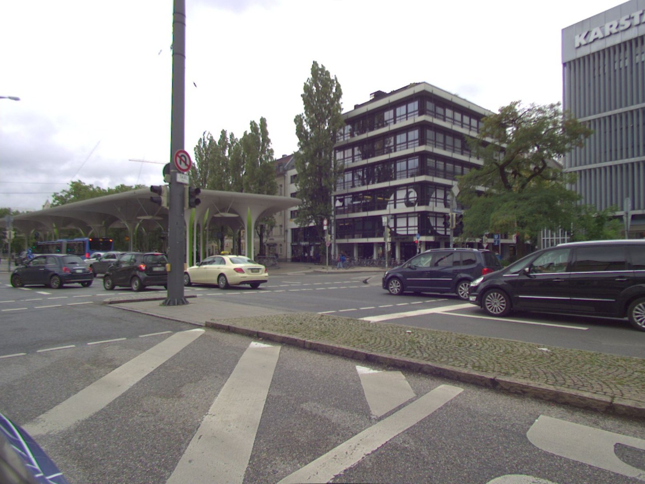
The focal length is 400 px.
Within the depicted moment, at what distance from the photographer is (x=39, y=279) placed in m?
18.0

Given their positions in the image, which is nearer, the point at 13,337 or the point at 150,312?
the point at 13,337

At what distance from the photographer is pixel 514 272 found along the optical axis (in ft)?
40.0

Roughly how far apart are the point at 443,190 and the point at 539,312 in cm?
4538

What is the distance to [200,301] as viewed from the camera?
12019 mm

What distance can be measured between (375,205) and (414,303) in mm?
51265

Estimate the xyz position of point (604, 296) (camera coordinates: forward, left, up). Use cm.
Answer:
(768, -555, -104)

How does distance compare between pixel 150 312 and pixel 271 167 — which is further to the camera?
pixel 271 167

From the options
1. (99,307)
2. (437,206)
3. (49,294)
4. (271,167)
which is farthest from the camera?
(271,167)

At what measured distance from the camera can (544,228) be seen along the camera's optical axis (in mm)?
17376

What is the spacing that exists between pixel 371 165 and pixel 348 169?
427 cm

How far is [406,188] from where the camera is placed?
51279 mm

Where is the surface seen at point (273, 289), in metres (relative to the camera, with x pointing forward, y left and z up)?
(17.52, 2.10, -2.01)

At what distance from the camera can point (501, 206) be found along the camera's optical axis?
19.7 m

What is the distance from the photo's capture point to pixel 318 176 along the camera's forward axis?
56126 millimetres

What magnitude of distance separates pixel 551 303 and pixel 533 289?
1.43 ft

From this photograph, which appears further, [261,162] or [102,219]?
[261,162]

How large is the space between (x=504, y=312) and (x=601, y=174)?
3001 cm

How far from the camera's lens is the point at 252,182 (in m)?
79.2

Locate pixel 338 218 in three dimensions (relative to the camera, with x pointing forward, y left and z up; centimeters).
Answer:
(5998, -244, 346)

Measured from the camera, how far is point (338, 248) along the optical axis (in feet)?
204

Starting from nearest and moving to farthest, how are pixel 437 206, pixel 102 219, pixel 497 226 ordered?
pixel 497 226 → pixel 437 206 → pixel 102 219

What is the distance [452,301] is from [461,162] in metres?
45.7
